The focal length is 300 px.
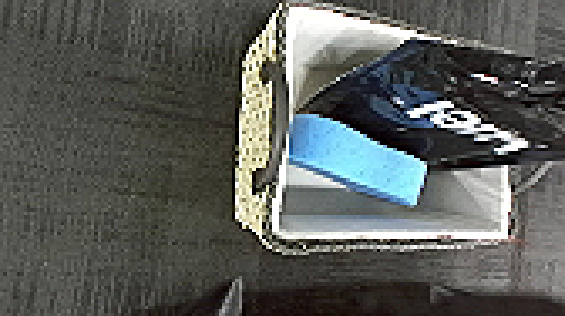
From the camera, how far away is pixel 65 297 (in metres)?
0.410

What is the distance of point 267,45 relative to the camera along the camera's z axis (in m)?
0.369

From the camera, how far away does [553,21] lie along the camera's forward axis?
765 millimetres

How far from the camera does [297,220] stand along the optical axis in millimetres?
426

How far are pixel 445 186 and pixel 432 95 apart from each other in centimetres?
26.7

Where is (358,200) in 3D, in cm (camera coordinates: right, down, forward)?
(14.2, 6.0, 53.9)

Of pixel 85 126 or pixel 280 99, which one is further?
pixel 85 126

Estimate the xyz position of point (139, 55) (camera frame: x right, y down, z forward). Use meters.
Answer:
(-0.202, -0.162, 0.438)

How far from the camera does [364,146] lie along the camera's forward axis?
429 mm

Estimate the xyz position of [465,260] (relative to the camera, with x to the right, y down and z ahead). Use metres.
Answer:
(0.421, 0.212, 0.673)

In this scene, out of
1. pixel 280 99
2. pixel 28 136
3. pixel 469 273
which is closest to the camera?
pixel 280 99

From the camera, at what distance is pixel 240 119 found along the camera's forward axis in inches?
19.25

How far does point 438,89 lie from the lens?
31.6 cm

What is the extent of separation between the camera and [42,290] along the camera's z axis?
15.78 inches

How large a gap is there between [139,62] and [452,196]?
1.805 ft

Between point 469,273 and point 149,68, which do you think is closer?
point 149,68

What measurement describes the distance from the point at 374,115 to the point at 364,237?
17.3 centimetres

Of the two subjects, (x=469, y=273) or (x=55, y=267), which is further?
(x=469, y=273)

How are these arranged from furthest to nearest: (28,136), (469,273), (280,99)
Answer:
(469,273) > (28,136) > (280,99)

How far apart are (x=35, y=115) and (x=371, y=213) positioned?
528 millimetres

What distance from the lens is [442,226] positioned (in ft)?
1.429

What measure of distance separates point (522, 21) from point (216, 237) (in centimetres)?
87.2

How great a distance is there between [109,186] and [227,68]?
24.9cm
